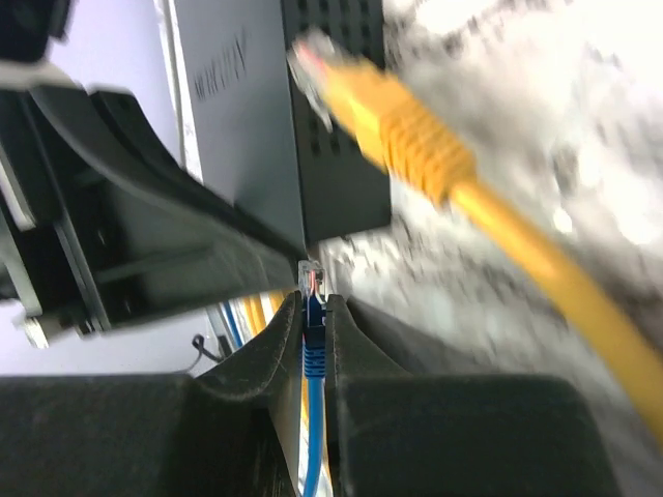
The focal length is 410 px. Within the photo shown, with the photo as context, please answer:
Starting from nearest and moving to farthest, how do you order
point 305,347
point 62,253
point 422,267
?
1. point 422,267
2. point 305,347
3. point 62,253

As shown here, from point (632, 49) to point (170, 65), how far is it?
55.2 centimetres

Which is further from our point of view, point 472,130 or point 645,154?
point 472,130

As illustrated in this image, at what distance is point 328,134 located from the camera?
0.09 metres

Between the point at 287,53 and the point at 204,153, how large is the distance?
123 millimetres

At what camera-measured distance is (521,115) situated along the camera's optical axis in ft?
0.22

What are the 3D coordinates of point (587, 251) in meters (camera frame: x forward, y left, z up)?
(0.062, -0.039, 0.000)

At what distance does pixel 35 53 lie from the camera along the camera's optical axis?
0.529 ft

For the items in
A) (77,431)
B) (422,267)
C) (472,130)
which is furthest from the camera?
(422,267)

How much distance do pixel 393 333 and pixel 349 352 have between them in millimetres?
37

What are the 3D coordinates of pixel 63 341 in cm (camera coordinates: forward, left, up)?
(66.9, 45.0, -15.1)

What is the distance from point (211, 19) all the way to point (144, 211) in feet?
0.24

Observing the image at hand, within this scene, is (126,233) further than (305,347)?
Yes

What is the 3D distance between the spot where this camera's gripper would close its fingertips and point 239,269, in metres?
0.03

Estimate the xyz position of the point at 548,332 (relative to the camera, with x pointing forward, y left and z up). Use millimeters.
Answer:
(71, -38, -15)

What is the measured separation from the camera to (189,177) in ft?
0.52

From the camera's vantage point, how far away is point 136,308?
0.16 metres

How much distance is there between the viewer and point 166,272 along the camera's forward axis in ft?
0.53

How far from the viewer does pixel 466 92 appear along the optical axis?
78mm

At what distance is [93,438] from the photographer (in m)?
0.03

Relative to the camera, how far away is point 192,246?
0.513ft

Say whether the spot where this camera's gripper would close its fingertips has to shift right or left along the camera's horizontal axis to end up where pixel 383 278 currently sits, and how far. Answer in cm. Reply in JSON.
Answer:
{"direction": "right", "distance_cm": 2.1}

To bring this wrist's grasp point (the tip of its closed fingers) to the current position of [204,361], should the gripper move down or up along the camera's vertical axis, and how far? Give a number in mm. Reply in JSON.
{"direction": "down", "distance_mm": 137}

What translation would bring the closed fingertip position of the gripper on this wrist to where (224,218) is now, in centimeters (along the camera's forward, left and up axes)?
(0.2, 3.5, 3.1)

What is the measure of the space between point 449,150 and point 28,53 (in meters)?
0.18

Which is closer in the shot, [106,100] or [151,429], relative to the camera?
[151,429]
